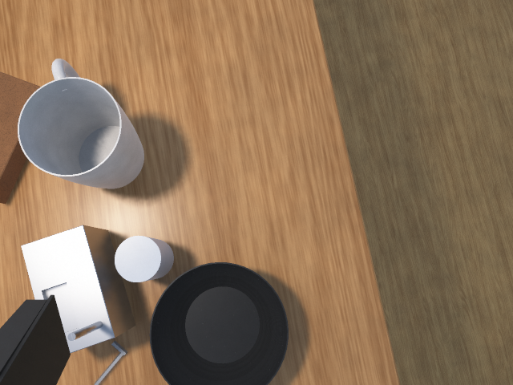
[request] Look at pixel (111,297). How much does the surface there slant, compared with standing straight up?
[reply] 0°
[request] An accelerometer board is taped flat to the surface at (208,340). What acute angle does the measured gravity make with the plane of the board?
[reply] 90°
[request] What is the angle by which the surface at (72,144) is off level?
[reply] 83°
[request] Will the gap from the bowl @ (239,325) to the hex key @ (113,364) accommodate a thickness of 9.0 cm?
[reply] no
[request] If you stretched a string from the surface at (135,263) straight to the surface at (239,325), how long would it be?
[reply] 12.1 cm
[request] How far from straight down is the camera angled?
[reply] 9°
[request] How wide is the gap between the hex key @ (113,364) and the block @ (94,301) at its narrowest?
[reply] 0.7 cm
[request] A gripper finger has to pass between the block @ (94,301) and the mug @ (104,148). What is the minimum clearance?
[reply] 3.5 cm
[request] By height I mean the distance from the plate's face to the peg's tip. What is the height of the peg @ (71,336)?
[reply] 5.6 cm
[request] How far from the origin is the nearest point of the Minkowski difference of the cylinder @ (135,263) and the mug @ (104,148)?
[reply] 5.4 cm
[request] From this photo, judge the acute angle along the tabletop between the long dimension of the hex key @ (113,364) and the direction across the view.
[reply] 51°
